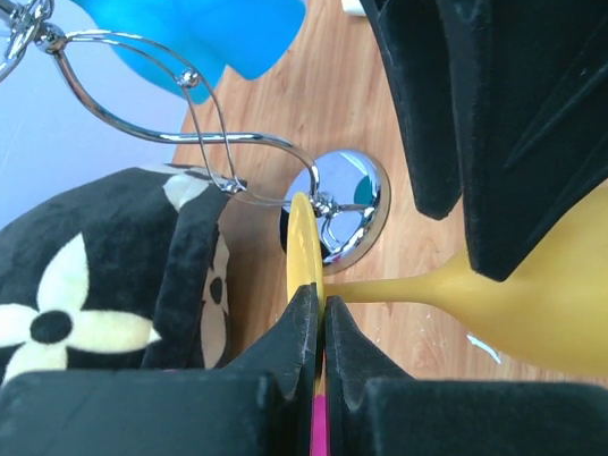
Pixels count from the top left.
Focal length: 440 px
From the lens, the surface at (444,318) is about 37.1 centimetres away.
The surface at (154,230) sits 42.9 centimetres from the camera.
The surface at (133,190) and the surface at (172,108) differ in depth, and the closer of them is the surface at (133,190).
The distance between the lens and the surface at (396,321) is 40.1 centimetres.
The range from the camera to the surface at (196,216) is 43.3 centimetres.
